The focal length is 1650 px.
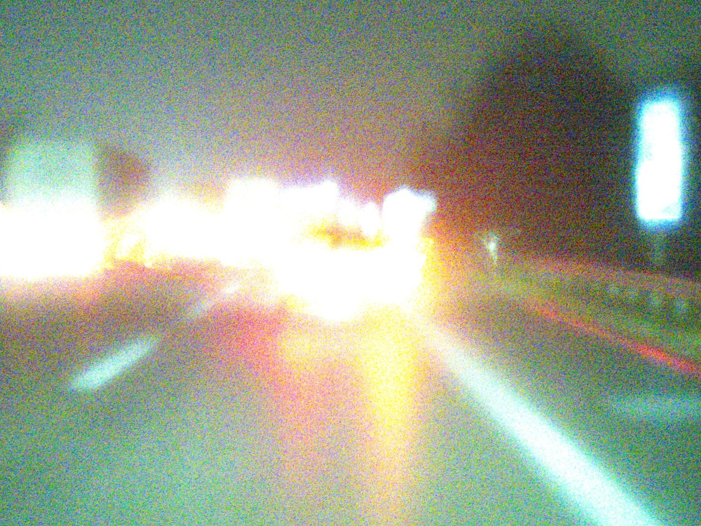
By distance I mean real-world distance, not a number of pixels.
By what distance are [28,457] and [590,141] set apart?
22782mm

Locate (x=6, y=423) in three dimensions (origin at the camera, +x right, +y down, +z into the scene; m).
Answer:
(-2.55, 1.19, 12.21)

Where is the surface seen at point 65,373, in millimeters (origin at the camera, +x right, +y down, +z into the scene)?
(-2870, 1100, 16557)

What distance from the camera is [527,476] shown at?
9.87m

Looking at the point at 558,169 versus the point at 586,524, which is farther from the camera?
the point at 558,169

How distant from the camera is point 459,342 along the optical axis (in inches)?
816

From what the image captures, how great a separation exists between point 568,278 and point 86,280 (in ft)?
62.6

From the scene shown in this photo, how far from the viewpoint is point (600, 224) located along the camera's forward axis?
32.1m

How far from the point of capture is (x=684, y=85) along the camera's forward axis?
104ft

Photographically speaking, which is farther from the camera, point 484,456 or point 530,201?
point 530,201

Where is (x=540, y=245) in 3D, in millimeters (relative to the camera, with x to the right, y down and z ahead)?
(3739, -350, 32310)

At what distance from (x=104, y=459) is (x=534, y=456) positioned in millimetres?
2832

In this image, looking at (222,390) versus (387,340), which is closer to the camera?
(222,390)

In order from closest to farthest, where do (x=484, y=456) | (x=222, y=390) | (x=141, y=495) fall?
(x=141, y=495), (x=484, y=456), (x=222, y=390)

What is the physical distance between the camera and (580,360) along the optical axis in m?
32.0

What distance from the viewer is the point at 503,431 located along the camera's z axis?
12120mm

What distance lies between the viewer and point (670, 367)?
31.9m

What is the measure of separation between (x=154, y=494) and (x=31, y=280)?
3873cm

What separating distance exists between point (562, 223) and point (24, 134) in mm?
19838

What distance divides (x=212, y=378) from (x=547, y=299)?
666 inches

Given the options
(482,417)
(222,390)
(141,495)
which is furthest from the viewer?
(222,390)

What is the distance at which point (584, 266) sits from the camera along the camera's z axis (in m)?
32.2

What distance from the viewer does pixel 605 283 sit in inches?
1267
